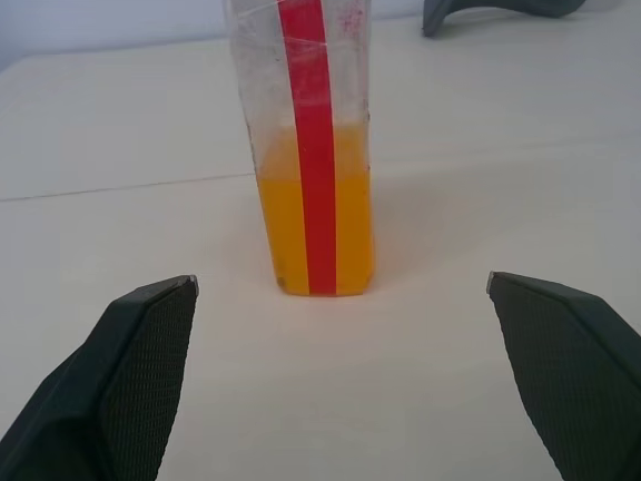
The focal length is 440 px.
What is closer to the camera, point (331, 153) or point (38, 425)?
point (38, 425)

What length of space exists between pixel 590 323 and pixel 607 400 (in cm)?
1.2

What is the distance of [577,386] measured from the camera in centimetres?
7.1

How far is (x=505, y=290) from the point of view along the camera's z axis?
0.323 feet

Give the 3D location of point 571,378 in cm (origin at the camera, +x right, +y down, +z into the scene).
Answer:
(4.1, 2.3, 7.2)

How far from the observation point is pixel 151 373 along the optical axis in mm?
72

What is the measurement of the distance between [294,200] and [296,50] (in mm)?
55

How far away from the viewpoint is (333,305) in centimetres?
19.4

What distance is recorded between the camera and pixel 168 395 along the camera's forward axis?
79 mm

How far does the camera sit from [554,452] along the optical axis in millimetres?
77

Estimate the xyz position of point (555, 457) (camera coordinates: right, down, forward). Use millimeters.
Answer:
(42, 39, 77)

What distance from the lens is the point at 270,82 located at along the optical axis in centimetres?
15.1

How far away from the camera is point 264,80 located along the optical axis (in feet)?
0.499

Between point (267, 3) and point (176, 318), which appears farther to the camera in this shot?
point (267, 3)

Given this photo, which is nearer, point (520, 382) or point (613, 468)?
point (613, 468)

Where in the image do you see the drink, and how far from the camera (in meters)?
(316, 223), 0.177 meters

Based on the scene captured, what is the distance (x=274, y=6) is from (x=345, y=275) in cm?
10.6

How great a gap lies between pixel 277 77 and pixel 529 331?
0.112m
